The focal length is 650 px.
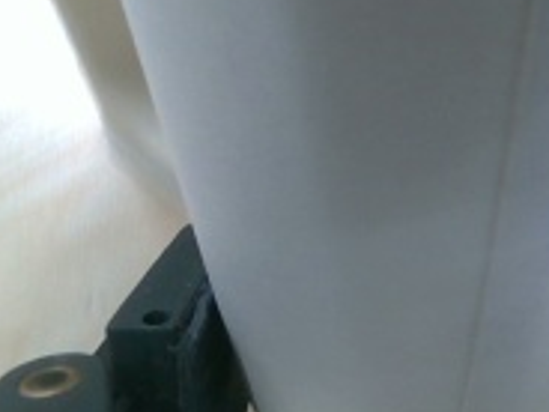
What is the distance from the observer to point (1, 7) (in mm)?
201

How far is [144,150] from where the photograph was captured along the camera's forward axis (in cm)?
14.7

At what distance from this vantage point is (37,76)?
181 millimetres

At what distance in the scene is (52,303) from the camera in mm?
138

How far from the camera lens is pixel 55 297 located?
13.9 cm

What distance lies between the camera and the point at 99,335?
131 mm

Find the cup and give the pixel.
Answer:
(437, 189)

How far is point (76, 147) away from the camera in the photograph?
0.164 m

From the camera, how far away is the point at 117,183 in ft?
0.511
